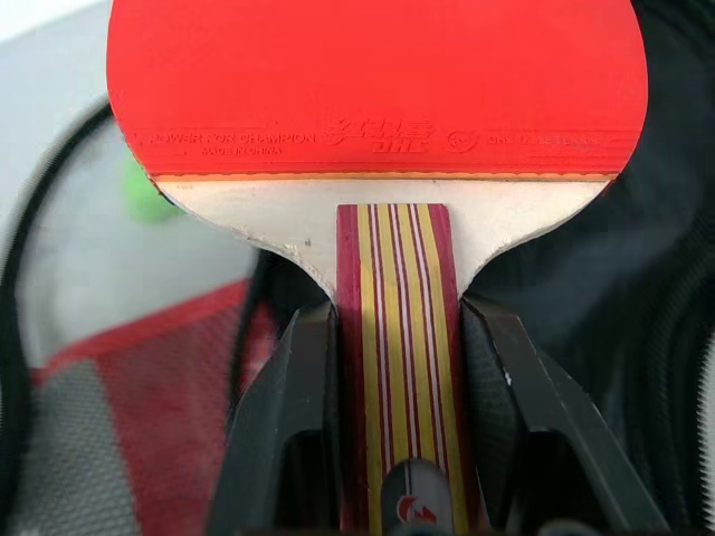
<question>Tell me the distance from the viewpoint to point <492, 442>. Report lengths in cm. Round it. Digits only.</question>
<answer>7</answer>
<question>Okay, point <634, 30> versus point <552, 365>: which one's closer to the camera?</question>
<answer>point <552, 365></answer>
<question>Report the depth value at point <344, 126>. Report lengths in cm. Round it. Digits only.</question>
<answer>11</answer>
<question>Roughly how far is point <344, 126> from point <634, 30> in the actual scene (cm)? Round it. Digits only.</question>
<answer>8</answer>
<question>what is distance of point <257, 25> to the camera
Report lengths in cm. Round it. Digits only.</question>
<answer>11</answer>
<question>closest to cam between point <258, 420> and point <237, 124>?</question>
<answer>point <258, 420></answer>
